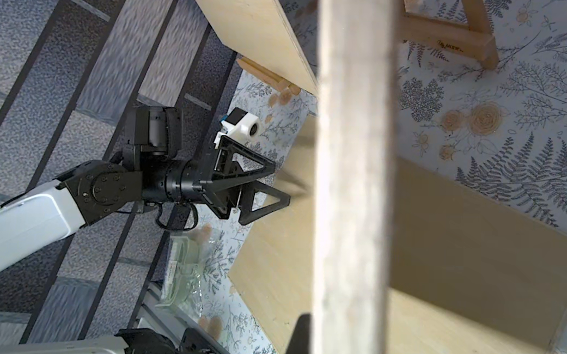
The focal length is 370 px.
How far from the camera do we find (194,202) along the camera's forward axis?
1.692ft

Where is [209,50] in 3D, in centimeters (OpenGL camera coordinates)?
(-17.6, 29.2, -89.2)

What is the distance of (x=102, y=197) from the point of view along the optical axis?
474 millimetres

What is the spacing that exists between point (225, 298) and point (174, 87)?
44.8cm

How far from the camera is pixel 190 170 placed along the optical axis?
506 millimetres

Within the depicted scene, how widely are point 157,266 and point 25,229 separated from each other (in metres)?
0.469

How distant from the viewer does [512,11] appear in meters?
0.406

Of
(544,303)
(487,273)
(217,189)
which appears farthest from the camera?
(217,189)

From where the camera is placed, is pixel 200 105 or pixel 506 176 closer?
pixel 506 176

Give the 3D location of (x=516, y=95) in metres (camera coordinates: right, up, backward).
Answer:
(0.265, 0.086, -0.380)

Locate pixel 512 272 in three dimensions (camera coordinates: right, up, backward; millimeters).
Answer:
(218, -84, -337)

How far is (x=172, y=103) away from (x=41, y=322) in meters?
0.447

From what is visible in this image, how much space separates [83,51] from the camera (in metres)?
0.732

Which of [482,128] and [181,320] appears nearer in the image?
[482,128]

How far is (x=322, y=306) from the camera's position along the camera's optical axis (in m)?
0.056

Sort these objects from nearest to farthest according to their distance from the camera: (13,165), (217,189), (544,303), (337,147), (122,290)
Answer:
(337,147) < (544,303) < (217,189) < (13,165) < (122,290)

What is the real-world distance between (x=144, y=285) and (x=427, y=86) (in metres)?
0.713

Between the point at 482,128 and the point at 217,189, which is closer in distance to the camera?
the point at 482,128

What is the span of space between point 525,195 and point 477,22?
0.186m

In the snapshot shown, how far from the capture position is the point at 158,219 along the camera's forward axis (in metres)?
0.820

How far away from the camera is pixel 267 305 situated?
57.7cm

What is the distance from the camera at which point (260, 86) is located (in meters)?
0.801

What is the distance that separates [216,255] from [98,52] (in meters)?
0.437
